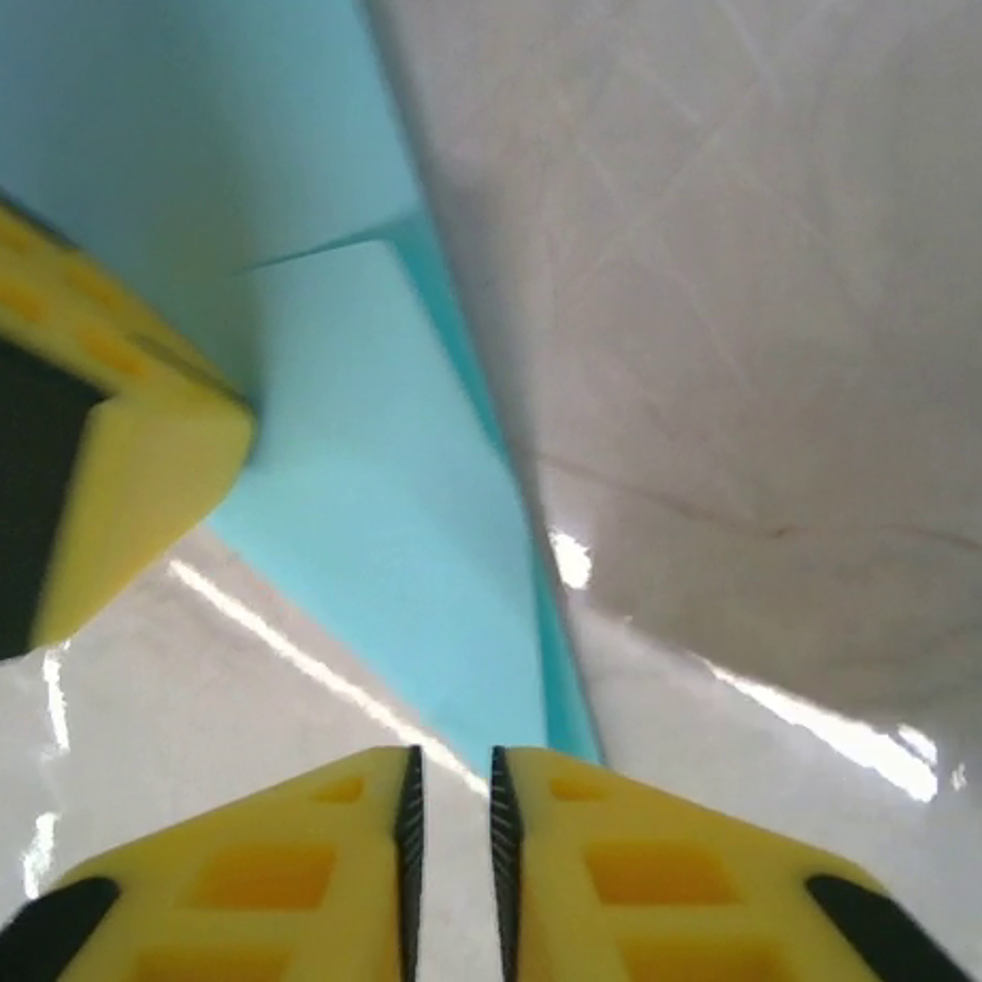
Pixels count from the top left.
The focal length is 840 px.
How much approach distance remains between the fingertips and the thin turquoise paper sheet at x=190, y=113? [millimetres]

Along where the gripper points, the separation between its tips and the thin turquoise paper sheet at x=190, y=113 is 58 mm.

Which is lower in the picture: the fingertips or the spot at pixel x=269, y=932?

In the picture, the spot at pixel x=269, y=932 appears lower than the fingertips.

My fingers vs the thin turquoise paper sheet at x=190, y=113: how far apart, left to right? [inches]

To be in line with the thin turquoise paper sheet at x=190, y=113, the fingertips should slide 1.5 in left.

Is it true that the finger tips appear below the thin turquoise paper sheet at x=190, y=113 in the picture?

Yes.

